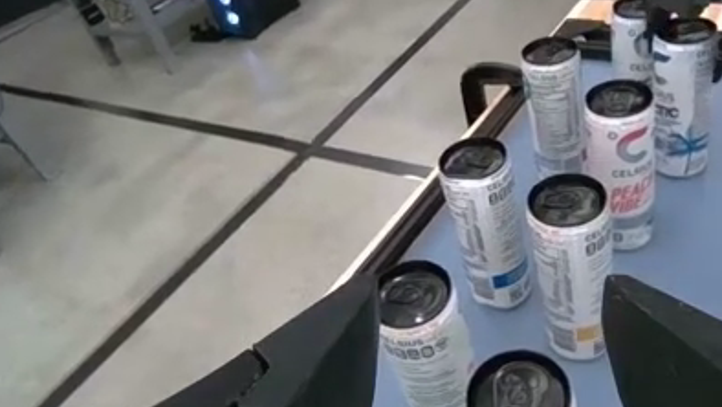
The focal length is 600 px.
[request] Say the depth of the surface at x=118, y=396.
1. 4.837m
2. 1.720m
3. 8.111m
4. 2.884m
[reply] 2
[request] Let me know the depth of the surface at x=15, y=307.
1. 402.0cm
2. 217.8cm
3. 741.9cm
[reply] 2
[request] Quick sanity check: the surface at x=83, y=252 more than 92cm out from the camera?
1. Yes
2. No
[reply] 1
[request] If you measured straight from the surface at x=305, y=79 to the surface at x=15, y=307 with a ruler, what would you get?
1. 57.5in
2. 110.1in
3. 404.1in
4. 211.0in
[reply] 1
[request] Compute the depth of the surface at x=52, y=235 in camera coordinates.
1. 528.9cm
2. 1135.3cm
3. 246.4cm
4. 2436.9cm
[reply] 3
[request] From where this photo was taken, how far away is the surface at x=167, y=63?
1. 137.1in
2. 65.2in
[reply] 1
